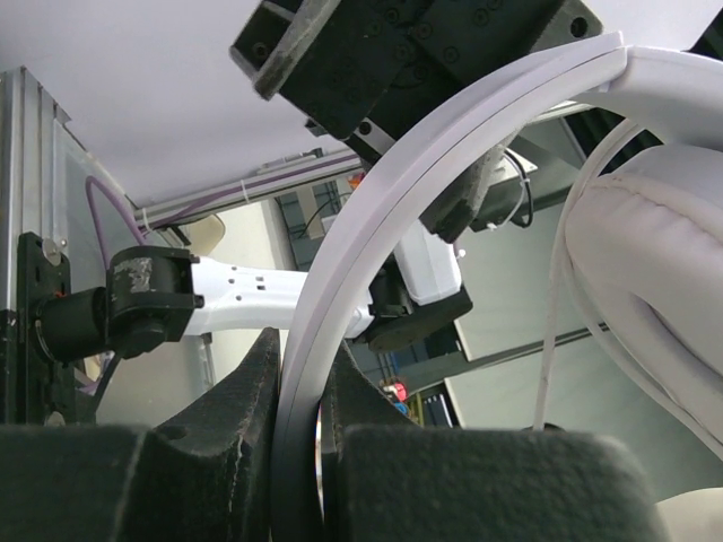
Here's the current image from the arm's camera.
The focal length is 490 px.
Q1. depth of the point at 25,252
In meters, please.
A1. Depth: 0.439 m.

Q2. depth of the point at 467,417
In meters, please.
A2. Depth: 2.725 m.

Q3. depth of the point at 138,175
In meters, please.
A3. Depth: 0.727 m.

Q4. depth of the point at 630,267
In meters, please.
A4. Depth: 0.110 m.

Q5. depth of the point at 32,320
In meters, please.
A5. Depth: 0.416 m.

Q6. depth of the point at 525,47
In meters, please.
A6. Depth: 0.204 m.

